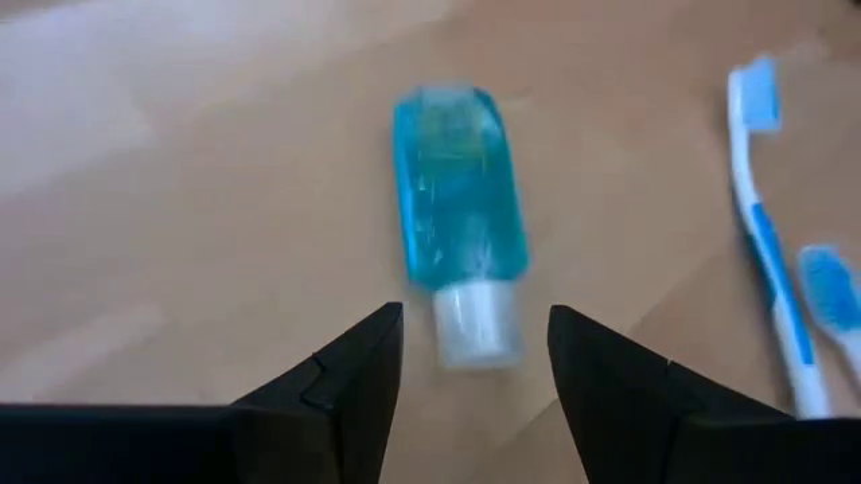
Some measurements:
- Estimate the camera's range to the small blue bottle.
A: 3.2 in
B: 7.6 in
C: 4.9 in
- C
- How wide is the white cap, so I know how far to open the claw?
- 0.9 in
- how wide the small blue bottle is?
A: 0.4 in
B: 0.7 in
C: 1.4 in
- C
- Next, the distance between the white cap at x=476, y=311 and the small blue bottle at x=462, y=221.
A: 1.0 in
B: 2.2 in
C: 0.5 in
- A
